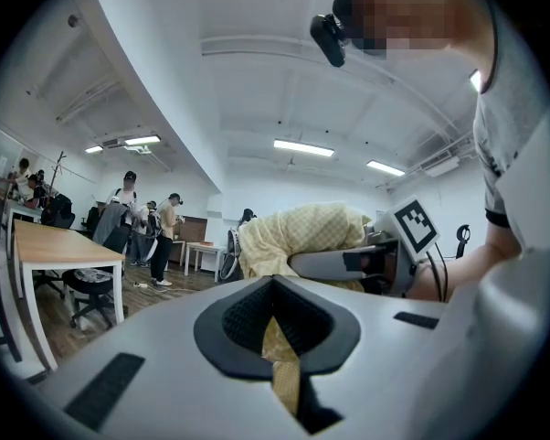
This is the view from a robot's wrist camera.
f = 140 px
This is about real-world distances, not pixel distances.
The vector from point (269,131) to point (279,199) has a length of 1.61 metres.
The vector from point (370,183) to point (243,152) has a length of 3.81 metres.
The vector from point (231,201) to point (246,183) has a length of 0.60 metres.
